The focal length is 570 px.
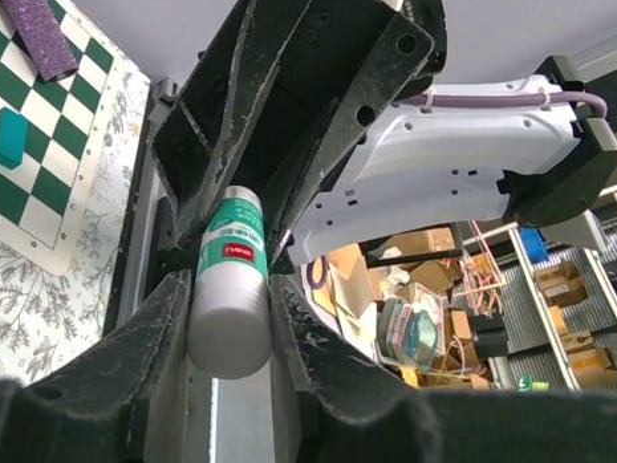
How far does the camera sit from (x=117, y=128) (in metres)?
0.614

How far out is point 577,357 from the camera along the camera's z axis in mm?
3889

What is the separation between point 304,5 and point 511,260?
439.0 cm

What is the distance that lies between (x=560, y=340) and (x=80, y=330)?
13.015 feet

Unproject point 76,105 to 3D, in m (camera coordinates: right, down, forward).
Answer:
(-0.240, -0.130, 0.561)

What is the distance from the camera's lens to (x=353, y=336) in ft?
3.162

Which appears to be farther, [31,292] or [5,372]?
[31,292]

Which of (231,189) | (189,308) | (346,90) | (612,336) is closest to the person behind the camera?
(189,308)

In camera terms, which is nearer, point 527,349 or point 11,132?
point 11,132

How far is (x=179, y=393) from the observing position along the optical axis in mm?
112

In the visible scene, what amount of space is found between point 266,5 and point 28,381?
0.330 meters

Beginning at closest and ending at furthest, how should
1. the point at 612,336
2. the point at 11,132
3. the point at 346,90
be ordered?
the point at 346,90, the point at 11,132, the point at 612,336

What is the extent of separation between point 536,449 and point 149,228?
0.589 metres

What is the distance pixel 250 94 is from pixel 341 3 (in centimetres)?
6.1

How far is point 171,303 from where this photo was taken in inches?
4.51

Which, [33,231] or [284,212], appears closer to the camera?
[284,212]

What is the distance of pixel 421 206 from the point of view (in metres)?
0.510

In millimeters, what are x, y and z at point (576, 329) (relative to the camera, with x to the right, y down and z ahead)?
(1722, 636, 3961)

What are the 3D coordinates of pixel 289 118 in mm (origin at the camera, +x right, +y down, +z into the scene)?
(-9, -48, 242)

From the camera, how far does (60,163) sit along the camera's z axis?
20.01 inches

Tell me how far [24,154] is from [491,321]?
3666mm

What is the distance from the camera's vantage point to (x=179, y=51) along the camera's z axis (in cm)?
74.1

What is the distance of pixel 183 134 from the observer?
23.1cm
